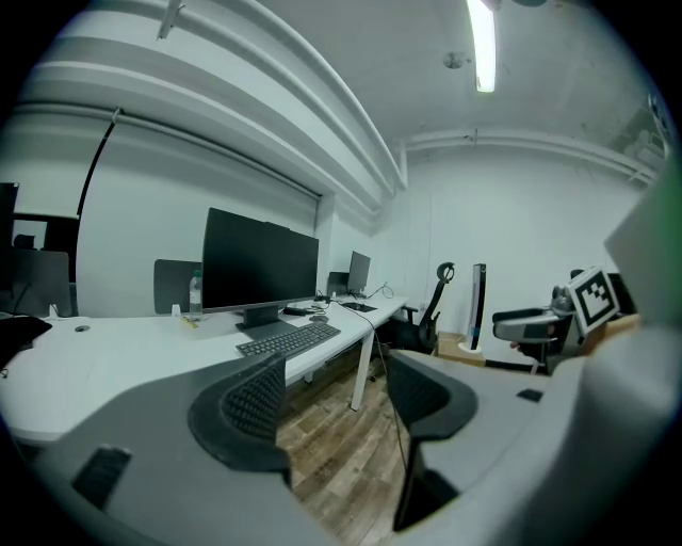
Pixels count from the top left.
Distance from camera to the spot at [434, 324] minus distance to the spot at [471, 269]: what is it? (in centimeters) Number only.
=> -35
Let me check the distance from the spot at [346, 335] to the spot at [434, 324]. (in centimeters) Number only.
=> 108
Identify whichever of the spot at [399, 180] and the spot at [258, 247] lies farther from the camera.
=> spot at [399, 180]
